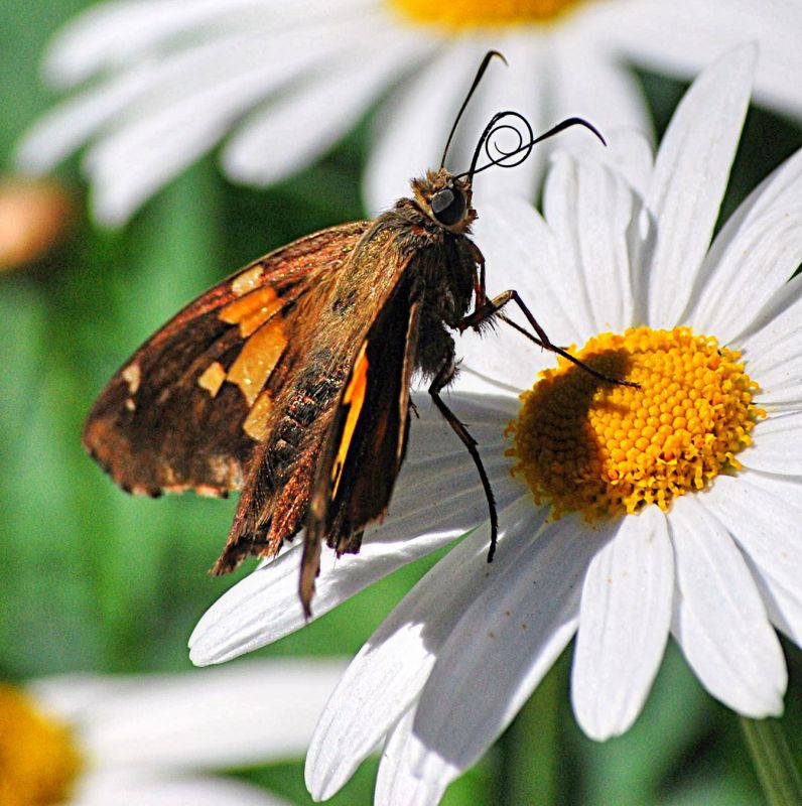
Q: distance between the white petal near (386,544) and the brown butterfly near (309,372) (millimeters)?
That's roughly 12 millimetres.
Longest visible extent of the white petal near (386,544) (millimeters)?
26 millimetres or so.
